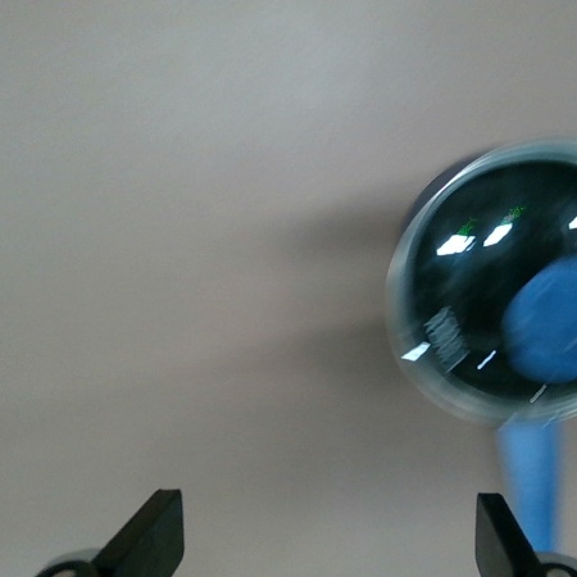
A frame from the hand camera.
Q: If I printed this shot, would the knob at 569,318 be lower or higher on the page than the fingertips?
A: higher
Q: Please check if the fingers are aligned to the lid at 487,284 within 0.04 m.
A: nope
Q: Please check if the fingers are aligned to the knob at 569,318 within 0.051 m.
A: nope
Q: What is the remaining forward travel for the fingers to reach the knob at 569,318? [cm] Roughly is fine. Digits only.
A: 10
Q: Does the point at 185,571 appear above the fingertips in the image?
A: nope
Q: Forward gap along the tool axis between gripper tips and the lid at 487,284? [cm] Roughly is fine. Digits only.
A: 12
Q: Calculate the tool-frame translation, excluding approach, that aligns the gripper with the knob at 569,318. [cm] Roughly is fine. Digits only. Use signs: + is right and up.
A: (12, 5)
